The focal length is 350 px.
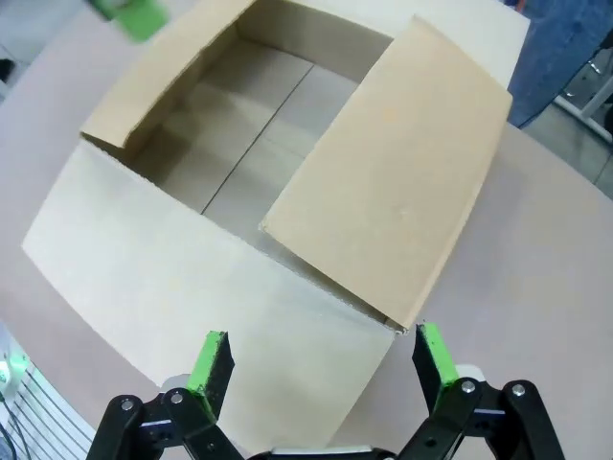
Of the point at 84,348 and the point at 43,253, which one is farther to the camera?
the point at 84,348

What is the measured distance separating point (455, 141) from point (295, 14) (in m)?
0.24

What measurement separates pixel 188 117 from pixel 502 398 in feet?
1.37

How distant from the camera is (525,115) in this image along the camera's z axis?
75.3 centimetres

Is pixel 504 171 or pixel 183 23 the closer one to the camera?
pixel 183 23

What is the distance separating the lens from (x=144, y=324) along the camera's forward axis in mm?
234

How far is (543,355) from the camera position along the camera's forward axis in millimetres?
304

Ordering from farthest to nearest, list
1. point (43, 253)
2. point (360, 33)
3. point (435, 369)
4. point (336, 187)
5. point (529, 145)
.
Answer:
point (529, 145), point (360, 33), point (43, 253), point (336, 187), point (435, 369)

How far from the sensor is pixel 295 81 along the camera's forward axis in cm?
39.5

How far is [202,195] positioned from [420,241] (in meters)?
0.24

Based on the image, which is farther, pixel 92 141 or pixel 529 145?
pixel 529 145

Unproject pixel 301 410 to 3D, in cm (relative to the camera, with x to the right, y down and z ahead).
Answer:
(-0.4, 11.9, 21.8)

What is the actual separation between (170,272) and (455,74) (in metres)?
0.28

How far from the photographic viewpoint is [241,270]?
24.1cm

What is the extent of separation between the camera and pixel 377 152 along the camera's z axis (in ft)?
0.76

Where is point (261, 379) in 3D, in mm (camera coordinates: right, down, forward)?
(-31, 97, 223)

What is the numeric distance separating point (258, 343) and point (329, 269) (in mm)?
72

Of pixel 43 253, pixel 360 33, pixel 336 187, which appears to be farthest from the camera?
pixel 360 33

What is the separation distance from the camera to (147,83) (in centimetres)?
24.9

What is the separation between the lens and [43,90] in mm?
436

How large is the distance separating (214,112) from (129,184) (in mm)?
169

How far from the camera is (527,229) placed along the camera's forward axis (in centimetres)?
34.0

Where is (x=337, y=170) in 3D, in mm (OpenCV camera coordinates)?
(20, -44, 226)
